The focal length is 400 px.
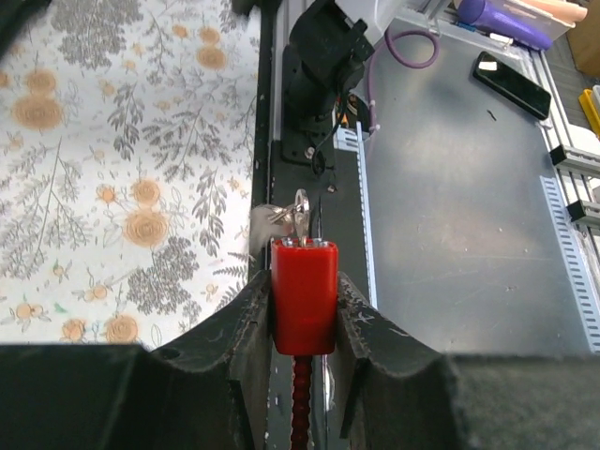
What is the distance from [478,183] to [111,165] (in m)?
0.51

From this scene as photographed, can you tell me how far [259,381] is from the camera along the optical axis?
0.327 feet

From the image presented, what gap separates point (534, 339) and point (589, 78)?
297.2cm

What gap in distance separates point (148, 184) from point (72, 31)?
8.80 inches

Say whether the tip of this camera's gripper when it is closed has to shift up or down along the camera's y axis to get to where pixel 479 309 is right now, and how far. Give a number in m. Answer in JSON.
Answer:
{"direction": "down", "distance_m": 0.089}

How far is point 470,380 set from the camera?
0.03 meters

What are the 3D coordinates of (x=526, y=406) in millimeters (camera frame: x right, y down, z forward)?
(18, 14, 31)

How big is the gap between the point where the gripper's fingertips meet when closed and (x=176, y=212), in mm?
319

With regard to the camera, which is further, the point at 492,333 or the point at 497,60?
the point at 497,60

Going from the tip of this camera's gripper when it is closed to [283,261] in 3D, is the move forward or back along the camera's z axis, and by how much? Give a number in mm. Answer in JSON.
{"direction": "back", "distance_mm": 39}

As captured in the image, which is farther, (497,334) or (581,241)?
(581,241)

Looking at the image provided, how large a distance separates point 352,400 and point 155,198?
1.302ft

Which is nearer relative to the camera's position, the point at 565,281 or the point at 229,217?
the point at 229,217

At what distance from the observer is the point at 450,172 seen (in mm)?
602

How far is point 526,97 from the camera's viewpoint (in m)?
0.73

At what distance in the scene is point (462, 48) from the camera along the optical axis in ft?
2.47

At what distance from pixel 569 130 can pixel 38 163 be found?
0.87 m

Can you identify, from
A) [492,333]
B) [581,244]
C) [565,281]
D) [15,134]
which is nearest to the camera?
[15,134]

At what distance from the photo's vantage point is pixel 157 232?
420 mm

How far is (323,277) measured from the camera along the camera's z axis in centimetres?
11.0

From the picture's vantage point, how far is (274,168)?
0.50 m

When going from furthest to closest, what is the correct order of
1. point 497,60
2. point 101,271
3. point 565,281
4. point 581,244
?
point 497,60
point 581,244
point 565,281
point 101,271

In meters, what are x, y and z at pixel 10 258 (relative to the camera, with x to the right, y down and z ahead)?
(-0.262, 0.030, 0.366)

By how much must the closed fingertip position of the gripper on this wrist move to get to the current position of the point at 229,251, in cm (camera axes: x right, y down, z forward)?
(-7.7, 0.9, 28.8)

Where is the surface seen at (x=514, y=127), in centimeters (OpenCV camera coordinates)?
(38.1, -17.4, 70.6)

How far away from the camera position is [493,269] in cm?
55.0

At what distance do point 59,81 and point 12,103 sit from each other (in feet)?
0.18
